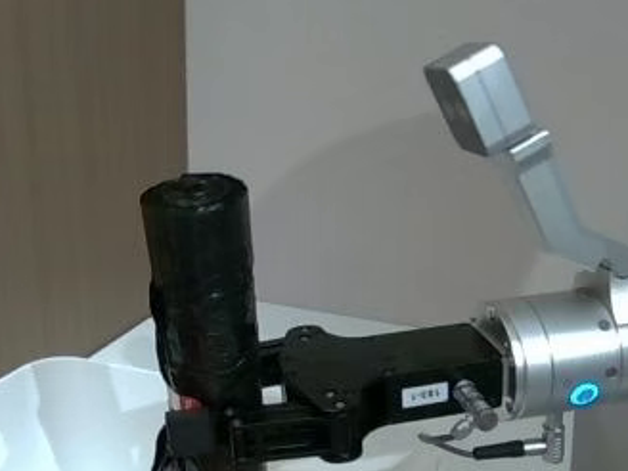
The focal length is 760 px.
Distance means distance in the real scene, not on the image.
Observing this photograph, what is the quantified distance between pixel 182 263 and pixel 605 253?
0.190 metres

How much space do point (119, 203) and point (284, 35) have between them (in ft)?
0.875

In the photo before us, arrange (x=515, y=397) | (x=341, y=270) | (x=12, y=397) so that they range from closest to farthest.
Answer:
(x=515, y=397)
(x=12, y=397)
(x=341, y=270)

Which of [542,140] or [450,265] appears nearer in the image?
[542,140]

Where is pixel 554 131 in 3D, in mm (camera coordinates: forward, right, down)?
(803, 251, -109)

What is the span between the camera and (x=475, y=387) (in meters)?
0.338

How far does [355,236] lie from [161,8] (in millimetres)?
344

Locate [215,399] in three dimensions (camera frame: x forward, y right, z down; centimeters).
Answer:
(30.8, -4.1, 6.8)

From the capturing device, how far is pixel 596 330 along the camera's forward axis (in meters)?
0.341

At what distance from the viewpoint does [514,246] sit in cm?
84.7

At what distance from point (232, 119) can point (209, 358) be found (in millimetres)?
647

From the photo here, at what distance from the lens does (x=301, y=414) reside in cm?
31.3

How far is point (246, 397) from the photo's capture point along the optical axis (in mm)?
314

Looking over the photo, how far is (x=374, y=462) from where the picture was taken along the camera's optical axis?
1.591 feet

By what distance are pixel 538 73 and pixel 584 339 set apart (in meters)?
0.513

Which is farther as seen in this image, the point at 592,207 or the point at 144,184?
the point at 144,184

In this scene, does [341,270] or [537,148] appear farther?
[341,270]

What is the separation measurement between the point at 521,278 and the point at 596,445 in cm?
22.6

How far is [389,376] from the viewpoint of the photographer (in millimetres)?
330

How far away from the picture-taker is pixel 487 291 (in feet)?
2.860

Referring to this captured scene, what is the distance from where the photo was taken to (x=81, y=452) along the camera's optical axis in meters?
0.549

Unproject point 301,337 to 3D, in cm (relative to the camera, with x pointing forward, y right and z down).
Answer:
(37.1, -0.6, 5.1)

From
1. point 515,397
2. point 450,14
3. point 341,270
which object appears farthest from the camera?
point 341,270
